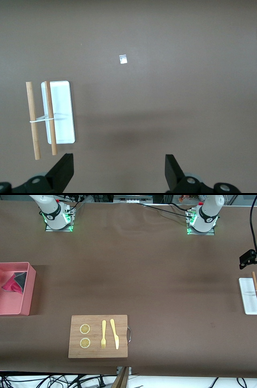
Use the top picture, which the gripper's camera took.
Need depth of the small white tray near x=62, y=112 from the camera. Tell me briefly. Around 59.4 cm.
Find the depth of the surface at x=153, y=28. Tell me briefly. The depth is 55.5 cm.
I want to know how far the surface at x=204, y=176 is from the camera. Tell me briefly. 61.1 cm.
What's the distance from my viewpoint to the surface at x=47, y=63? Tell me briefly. About 57.9 cm.
